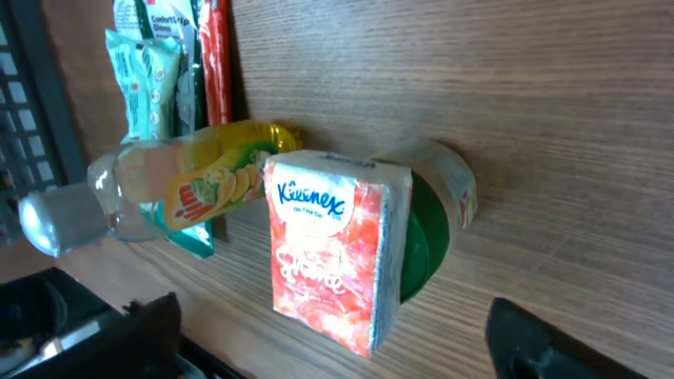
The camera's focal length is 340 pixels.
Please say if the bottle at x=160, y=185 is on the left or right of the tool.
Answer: Left
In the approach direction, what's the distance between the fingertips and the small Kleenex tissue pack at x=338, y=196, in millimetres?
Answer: Roughly 35 millimetres
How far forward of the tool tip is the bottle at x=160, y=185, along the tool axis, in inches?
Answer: Roughly 3.8 inches
